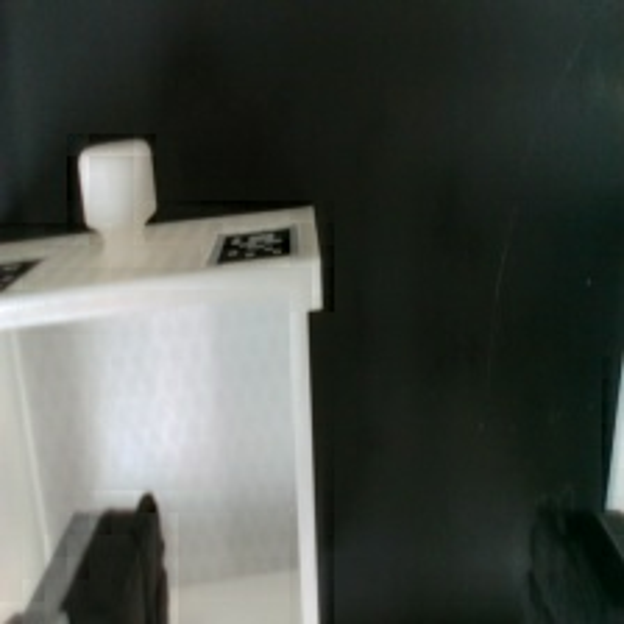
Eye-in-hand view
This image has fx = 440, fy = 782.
> What's the straight distance from the point at x=302, y=232 over to the point at x=564, y=215 in mm? Just the number.
97
> Which has the lower depth value, the point at x=302, y=232 or the point at x=458, y=227?
point at x=302, y=232
> how far away is the point at x=408, y=522 from the camera in this shot
(Unit: mm) Just the number.
177
> Range to the point at x=229, y=422 in mm? Just the number.
165
> From the camera, how far is the point at x=564, y=215 in mm? Just the number.
159
> How far from the camera would you say the point at x=438, y=43 is in mm? Just the number.
147
> For this image, determine the depth of the point at x=310, y=37. (Unit: mm) Just the number.
145
